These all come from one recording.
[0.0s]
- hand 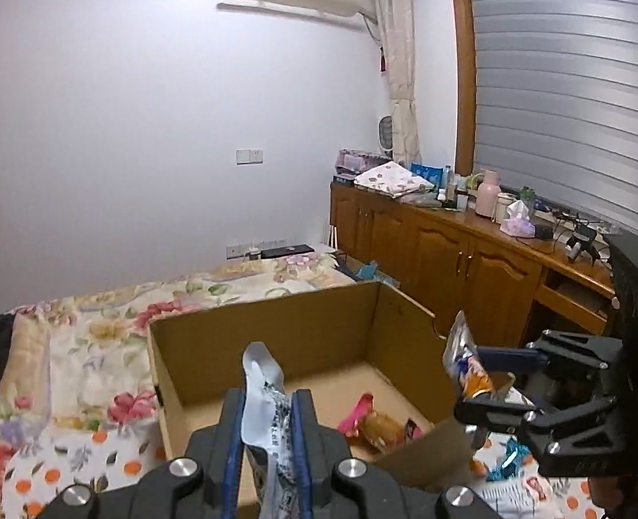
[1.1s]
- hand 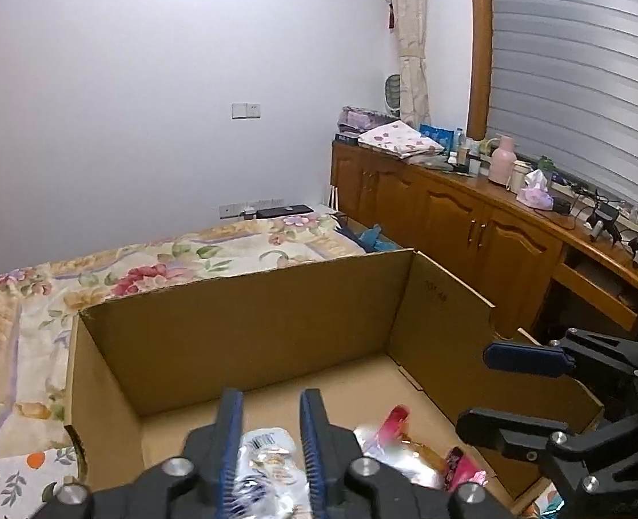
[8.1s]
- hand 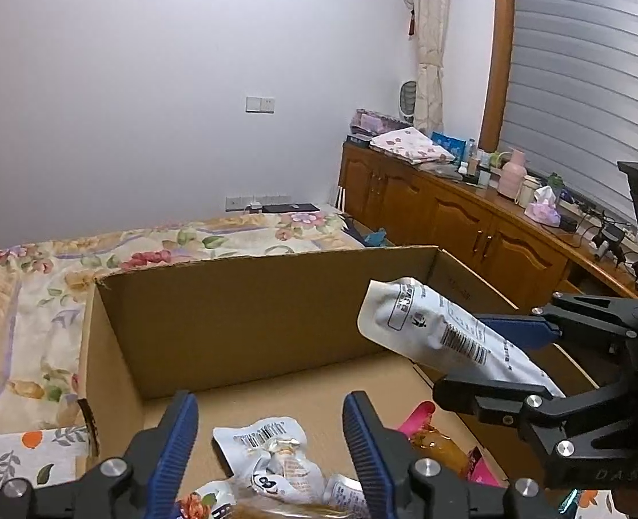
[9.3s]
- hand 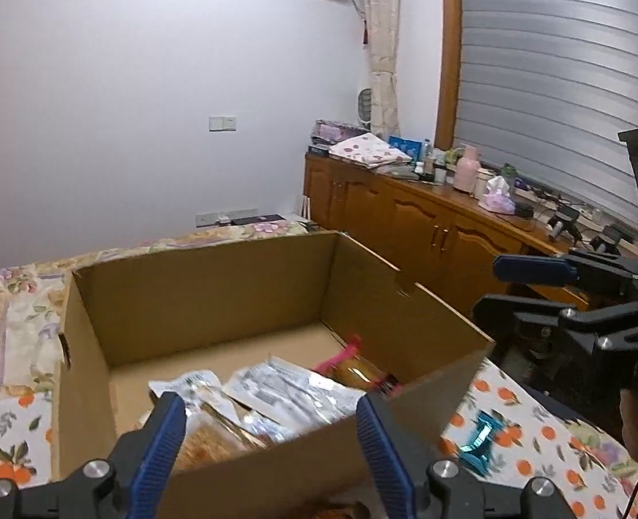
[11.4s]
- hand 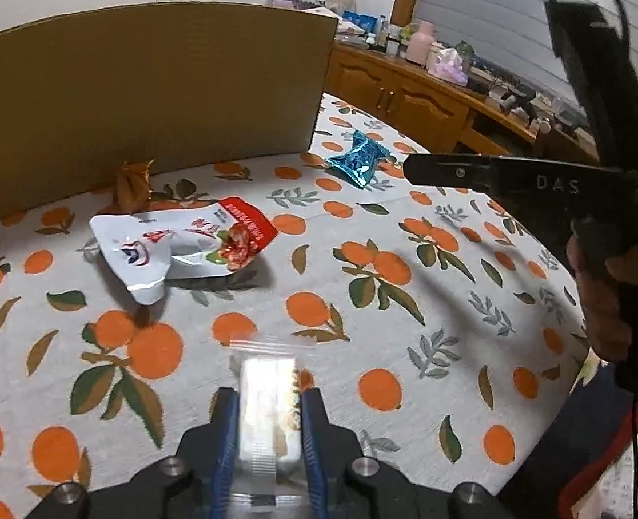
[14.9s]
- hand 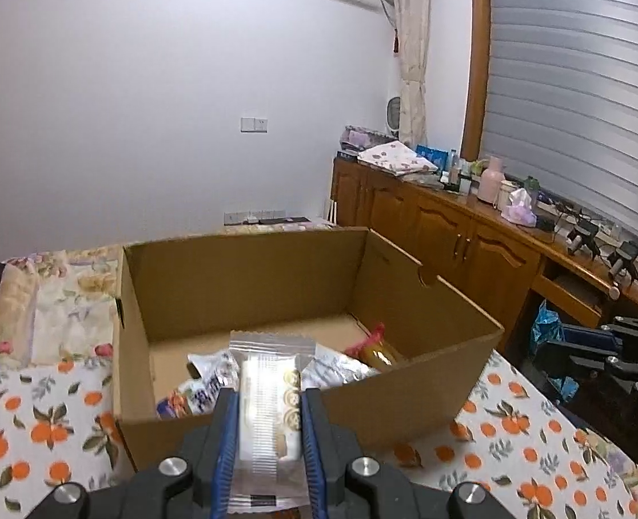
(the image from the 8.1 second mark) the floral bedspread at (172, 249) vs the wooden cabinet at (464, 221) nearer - the floral bedspread
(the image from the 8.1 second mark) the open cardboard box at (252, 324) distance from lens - 0.27 m
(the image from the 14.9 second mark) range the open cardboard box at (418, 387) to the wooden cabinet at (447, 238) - 1.50 m
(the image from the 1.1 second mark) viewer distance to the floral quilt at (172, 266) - 1.06 m
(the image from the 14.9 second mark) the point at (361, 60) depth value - 2.15 m
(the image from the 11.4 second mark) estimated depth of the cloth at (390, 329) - 0.17 m
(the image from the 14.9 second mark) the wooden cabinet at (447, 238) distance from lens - 1.62 m
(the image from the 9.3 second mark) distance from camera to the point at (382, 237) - 1.88 m
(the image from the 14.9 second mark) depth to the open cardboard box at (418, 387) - 0.24 m
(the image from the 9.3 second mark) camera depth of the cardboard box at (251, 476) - 0.16 m
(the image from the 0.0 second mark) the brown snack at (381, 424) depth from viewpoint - 0.35 m
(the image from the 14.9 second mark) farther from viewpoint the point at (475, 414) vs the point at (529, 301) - the point at (529, 301)
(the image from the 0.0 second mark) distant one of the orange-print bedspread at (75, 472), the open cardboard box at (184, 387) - the open cardboard box
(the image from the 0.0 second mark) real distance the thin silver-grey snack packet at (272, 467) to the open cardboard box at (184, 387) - 0.33 m
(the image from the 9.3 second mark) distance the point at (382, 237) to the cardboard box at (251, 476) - 1.78 m
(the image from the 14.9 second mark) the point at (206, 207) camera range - 2.08 m
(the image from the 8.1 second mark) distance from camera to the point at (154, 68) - 1.45 m
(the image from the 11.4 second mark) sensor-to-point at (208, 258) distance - 0.16 m
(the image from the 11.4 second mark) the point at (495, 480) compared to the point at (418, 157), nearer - the point at (495, 480)
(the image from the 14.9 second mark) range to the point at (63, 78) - 1.31 m
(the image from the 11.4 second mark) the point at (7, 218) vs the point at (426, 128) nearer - the point at (7, 218)
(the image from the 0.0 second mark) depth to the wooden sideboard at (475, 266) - 1.50 m
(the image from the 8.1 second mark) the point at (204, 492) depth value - 0.18 m
